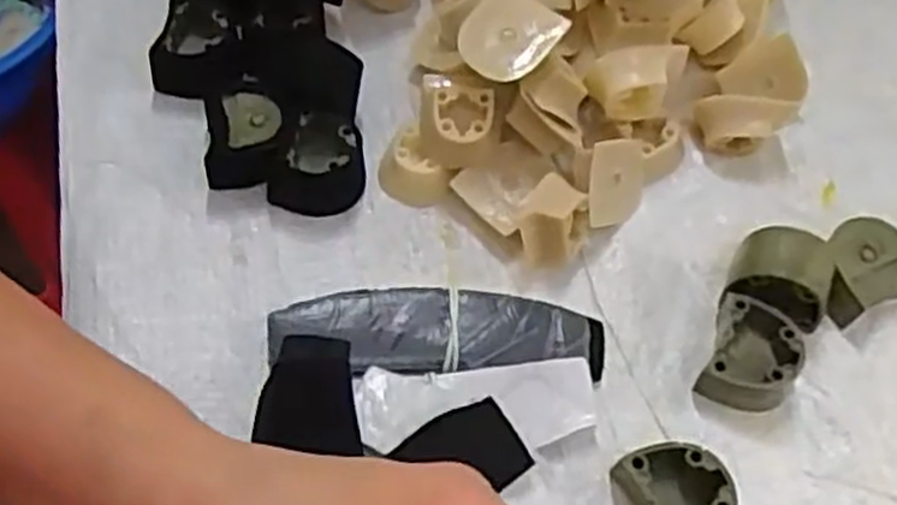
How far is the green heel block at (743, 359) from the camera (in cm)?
43.3
